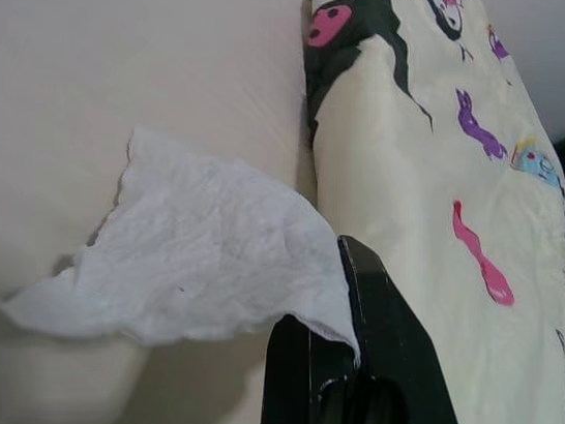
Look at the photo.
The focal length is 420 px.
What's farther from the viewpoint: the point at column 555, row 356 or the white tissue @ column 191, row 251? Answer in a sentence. In this photo, of the point at column 555, row 356 and the white tissue @ column 191, row 251, the more distant one is the point at column 555, row 356.
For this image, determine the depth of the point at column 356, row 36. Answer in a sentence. The point at column 356, row 36 appears at a camera distance of 28.9 centimeters.
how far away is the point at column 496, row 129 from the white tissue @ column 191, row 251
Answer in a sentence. The straight-line distance between the white tissue @ column 191, row 251 and the point at column 496, row 129 is 56.8 centimeters.
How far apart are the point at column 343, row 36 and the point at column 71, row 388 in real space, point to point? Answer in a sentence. The real-world distance between the point at column 343, row 36 and the point at column 71, row 388 is approximately 27.4 centimeters.
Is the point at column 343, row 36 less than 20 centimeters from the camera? No
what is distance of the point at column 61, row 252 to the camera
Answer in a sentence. The point at column 61, row 252 appears at a camera distance of 11.3 centimeters.
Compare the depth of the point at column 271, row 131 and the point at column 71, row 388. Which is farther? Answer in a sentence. For the point at column 271, row 131 versus the point at column 71, row 388, the deeper object is the point at column 271, row 131.
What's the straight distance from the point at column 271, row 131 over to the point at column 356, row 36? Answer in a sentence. Going straight from the point at column 271, row 131 to the point at column 356, row 36 covers 11.4 centimeters.
